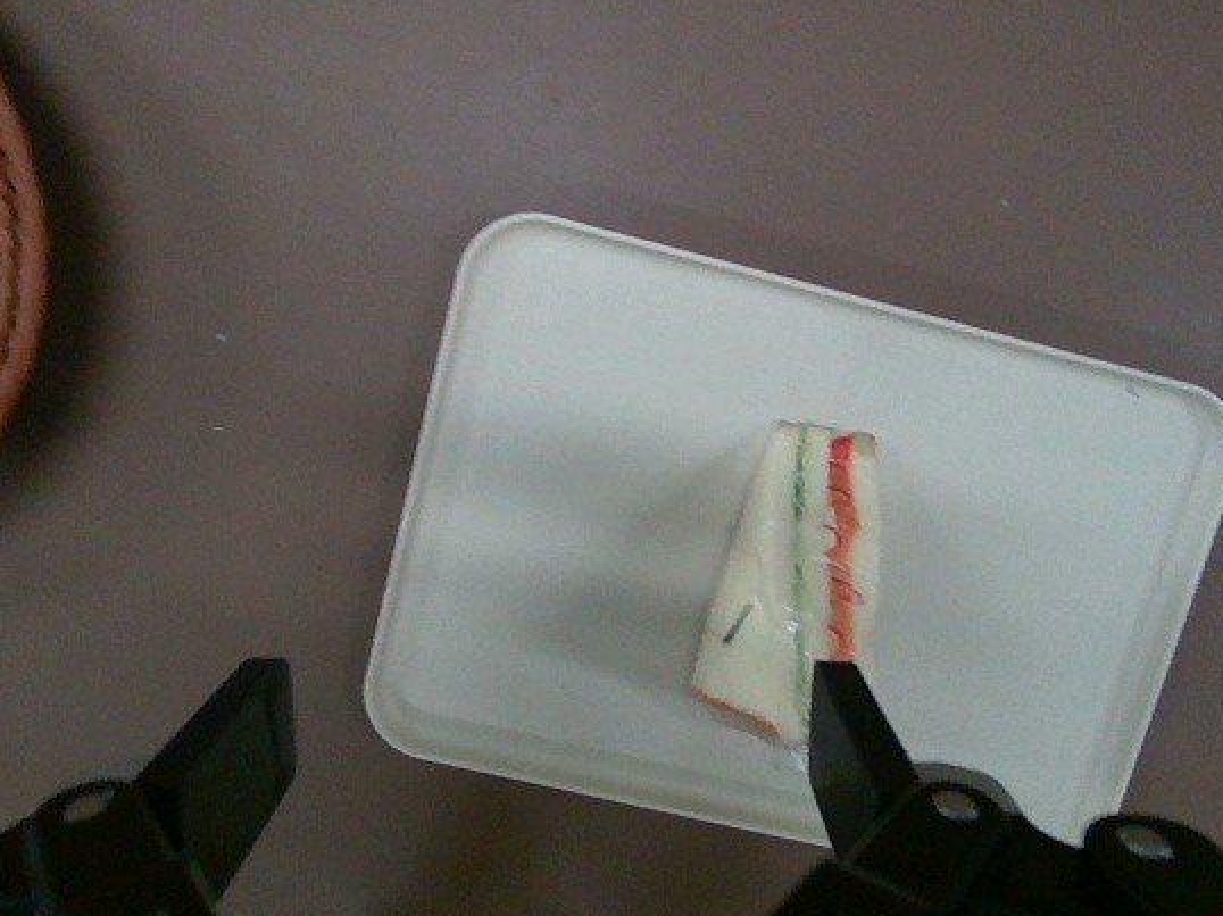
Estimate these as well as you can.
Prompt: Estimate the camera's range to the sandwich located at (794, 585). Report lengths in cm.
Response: 36.8 centimetres

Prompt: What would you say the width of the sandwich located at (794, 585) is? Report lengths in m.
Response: 0.070 metres

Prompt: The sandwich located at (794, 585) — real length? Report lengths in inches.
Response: 5.4 inches

